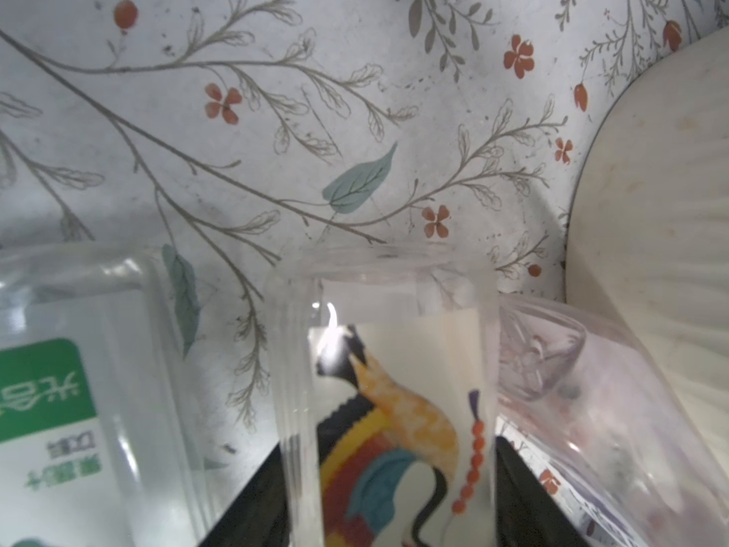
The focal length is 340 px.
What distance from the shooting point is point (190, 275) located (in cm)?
11.7

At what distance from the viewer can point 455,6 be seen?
132 mm

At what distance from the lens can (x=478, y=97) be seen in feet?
0.46

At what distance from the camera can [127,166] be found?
109 mm

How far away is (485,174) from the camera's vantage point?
0.473 feet

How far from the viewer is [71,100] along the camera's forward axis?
0.10 m

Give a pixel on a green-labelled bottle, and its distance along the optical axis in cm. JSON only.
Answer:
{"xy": [15, 407], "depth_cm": 7.4}

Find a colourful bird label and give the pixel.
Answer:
(394, 381)

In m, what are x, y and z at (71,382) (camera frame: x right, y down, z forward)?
(-0.061, 0.021, 0.076)

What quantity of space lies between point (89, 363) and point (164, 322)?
0.136ft

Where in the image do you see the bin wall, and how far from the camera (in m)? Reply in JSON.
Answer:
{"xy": [715, 226], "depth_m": 0.099}

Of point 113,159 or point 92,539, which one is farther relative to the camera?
point 113,159

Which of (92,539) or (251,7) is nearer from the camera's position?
(92,539)

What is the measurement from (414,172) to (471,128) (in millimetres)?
33

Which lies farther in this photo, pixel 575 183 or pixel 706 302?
pixel 575 183

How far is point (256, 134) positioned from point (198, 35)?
32mm

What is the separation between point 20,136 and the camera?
0.10m

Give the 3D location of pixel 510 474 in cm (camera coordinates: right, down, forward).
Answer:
(3.4, 4.3, 7.6)

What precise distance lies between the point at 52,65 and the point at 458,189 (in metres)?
0.14

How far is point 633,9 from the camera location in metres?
0.16
